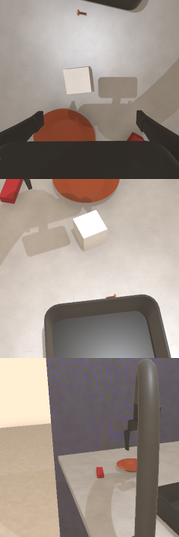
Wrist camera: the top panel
For a student exercise: find the displacement, in the gripper frame, from the fingertips to the bolt located at x=81, y=12. (in cm)
2.5 to the left; 16.6 up; 14.4 forward
How much space is there between your fingertips and the plate located at x=65, y=127? (in cm) Digits only.
18.9
Tell me the gap between the fingertips and the cube located at x=78, y=80. (in cm) Digits only.
11.3
